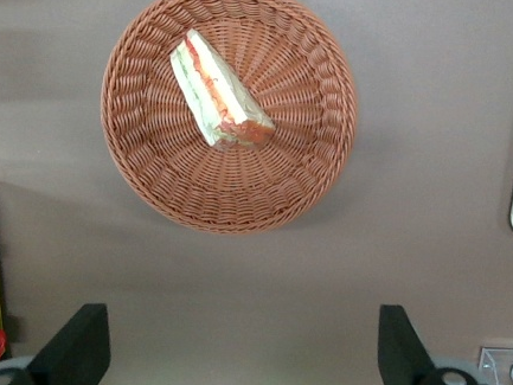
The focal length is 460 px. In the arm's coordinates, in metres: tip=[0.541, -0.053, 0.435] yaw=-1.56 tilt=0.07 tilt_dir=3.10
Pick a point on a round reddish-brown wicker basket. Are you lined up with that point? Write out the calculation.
Round reddish-brown wicker basket: at (284, 55)
Spot straight below the gripper: (270, 132)
Gap right in the image ≈ 0.018 m
Gap up in the image ≈ 0.087 m
Image right, in the arm's axes = (cos(yaw), sin(yaw)) = (cos(-1.56), sin(-1.56)) = (0.011, -1.000)
Image up, in the arm's axes = (-sin(yaw), cos(yaw)) = (1.000, 0.011)
Move = gap right × image right + gap up × image up = 0.018 × (0.011, -1.000) + 0.087 × (1.000, 0.011) = (0.087, -0.017) m
Target = tip + move = (0.541, -0.053) + (0.087, -0.017) = (0.628, -0.070) m
Length of the move = √(0.087² + (-0.017)²) = 0.089 m
Lined up (within 0.02 m)? 0.089 ≥ 0.02, so no
